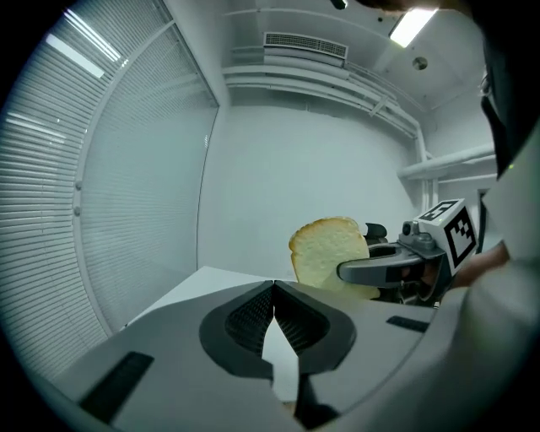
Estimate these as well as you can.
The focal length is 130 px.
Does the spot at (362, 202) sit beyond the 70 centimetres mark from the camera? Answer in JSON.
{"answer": true}
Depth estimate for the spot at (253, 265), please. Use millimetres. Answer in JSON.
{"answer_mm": 1408}
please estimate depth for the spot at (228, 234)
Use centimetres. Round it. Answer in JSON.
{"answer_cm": 140}
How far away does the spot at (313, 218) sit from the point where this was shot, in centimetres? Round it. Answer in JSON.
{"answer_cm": 141}
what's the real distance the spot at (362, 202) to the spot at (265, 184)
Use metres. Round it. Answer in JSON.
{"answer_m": 1.23}
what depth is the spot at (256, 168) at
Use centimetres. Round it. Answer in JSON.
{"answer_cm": 140}
